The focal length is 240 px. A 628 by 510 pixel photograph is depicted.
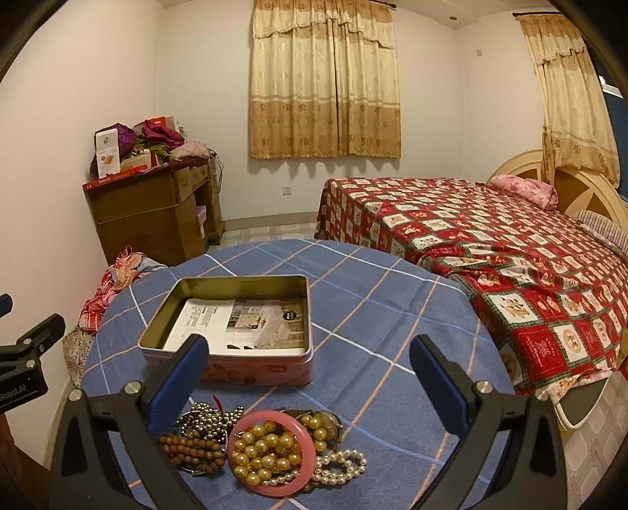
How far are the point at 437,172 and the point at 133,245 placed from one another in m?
2.97

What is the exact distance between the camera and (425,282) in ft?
1.21

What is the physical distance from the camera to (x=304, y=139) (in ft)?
6.54

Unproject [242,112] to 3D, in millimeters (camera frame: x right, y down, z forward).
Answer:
(-590, -1428, 1820)

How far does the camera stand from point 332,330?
0.30m

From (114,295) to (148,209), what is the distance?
0.47m

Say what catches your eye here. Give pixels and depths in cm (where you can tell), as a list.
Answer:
- pink bangle (311,458)
- blue checked table (393,314): 32.0 cm
- bed (491,250): 45.9 cm
- open pink tin box (251,372): 22.0 cm
- white pearl bracelet (340,467)

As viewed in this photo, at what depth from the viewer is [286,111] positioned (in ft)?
6.06

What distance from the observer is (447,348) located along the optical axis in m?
0.25

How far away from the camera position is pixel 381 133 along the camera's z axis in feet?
6.68

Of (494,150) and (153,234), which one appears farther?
(494,150)

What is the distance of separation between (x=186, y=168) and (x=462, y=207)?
144.2cm

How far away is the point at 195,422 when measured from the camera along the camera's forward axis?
16.9 centimetres

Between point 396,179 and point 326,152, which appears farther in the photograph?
point 326,152

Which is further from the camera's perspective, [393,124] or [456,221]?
[393,124]

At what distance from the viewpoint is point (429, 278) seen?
1.235ft

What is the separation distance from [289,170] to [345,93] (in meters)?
0.96

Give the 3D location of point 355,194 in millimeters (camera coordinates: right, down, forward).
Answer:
(219, -329, 1037)
